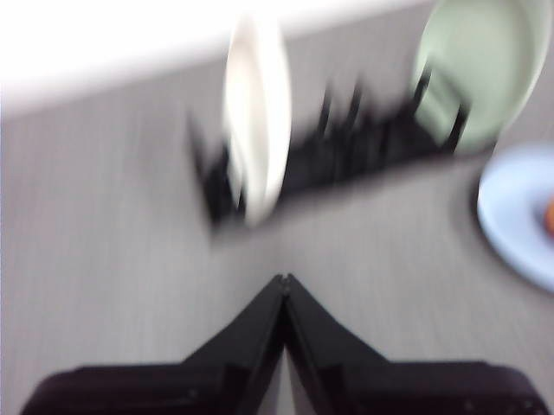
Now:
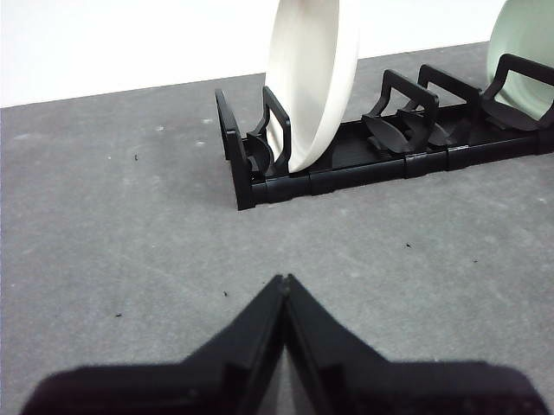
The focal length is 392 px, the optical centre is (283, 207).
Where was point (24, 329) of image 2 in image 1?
[87, 328]
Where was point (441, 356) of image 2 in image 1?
hidden
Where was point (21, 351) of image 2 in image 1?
[89, 343]
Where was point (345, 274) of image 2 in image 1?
hidden
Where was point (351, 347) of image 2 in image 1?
on the gripper
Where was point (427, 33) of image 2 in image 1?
out of view
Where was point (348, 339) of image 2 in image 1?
on the gripper
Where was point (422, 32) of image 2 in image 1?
out of view
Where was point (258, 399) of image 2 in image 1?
on the gripper
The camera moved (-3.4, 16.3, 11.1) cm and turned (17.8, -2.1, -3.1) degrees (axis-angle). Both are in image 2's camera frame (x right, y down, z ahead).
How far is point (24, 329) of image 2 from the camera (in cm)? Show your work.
Match in image 1: (87, 328)
Lens distortion: small
Without the rotation = (87, 328) rotated by (-17.8, 2.1, 3.1) degrees = (65, 464)
Disparity in y = 464 - 329 = 135 px
Pixels from centre = 464 - 207 = 257 px
Depth = (focal length * move down - pixels from centre * move ahead) / disparity = (392 * 16.3 - 257 * 11.1) / 135 = (6389.6 - 2852.7) / 135 = 3536.9 / 135 = 26.2 cm
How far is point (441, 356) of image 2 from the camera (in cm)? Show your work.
Match in image 1: hidden, so can't triangulate
Estimated depth ~ 23.0 cm
